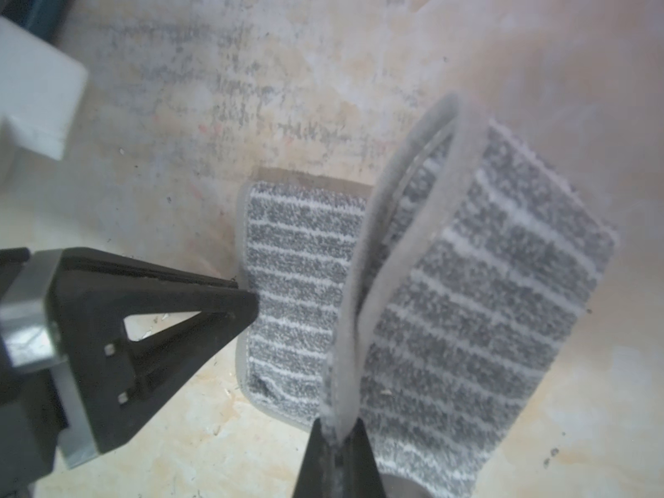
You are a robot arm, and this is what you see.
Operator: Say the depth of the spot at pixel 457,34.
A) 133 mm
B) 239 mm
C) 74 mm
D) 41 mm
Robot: A)
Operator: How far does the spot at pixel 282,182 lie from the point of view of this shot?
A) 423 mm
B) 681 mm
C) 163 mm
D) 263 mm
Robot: C)
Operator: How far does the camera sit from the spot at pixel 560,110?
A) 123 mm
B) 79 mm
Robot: A)
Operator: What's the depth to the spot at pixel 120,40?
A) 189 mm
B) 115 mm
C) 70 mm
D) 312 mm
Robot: A)
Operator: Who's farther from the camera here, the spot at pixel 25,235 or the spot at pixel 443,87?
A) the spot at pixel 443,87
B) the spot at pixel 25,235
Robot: B)
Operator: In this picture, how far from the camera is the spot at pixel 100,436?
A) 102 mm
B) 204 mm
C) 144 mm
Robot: A)
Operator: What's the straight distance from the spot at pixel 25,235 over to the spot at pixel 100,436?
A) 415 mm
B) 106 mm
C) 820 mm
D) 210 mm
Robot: D)
